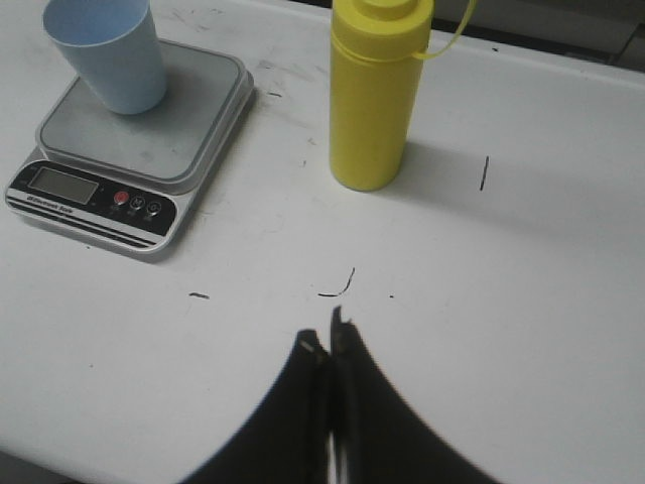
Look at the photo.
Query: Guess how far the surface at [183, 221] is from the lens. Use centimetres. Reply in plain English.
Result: Relative to the camera, the surface at [183, 221] sits at a depth of 41 centimeters.
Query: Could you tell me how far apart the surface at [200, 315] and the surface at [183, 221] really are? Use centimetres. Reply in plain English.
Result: A string stretched from the surface at [200, 315] to the surface at [183, 221] would measure 8 centimeters.
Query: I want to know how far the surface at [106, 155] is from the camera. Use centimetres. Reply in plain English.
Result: From the lens, the surface at [106, 155] is about 40 centimeters away.
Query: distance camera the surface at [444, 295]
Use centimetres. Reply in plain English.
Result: The estimated depth of the surface at [444, 295] from the camera is 38 centimeters.
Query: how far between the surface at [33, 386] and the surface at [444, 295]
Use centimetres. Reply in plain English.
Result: The surface at [33, 386] and the surface at [444, 295] are 30 centimeters apart.
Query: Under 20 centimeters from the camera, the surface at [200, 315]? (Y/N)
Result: N
